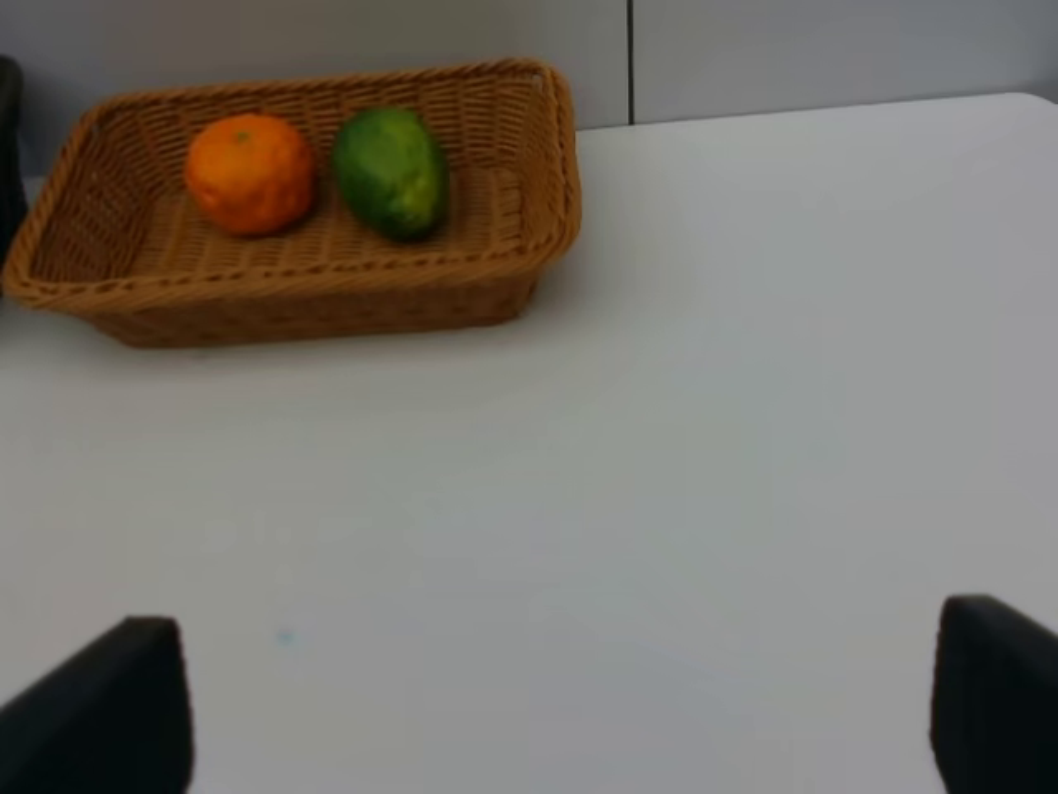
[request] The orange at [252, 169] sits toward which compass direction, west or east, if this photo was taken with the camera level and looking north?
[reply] West.
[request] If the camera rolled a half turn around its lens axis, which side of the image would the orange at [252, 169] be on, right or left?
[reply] Right.
